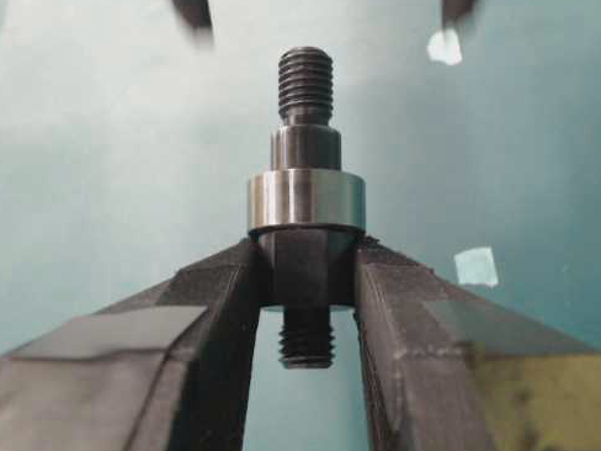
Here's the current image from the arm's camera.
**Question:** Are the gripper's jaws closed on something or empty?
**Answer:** The jaws are closed on a metal part, holding it between them.

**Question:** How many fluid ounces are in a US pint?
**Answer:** There are 16 US fluid ounces in a US pint.

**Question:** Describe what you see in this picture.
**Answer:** Two dark gripper fingers come in from the bottom and hold a metal part with screw threads at both ends and a shiny collar around its middle. Behind it is a pale blue-green surface with a couple of small whitish patches on the right. Two blurry dark shapes poke in at the top edge.

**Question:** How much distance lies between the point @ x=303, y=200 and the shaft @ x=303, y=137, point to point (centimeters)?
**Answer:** Roughly 1.3 centimetres

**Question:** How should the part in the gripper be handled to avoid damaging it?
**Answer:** Hold it by its smooth or flat-sided middle section and avoid squeezing or knocking the threads.

